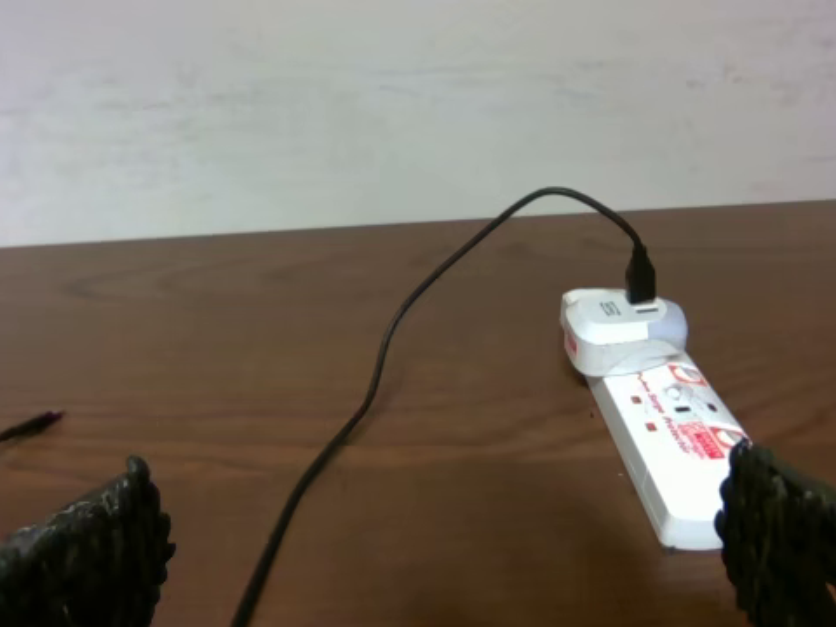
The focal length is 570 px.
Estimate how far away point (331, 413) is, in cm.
36.3
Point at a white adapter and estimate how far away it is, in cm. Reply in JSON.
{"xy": [676, 432], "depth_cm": 29.7}
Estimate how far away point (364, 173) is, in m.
0.588
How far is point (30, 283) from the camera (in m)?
0.540
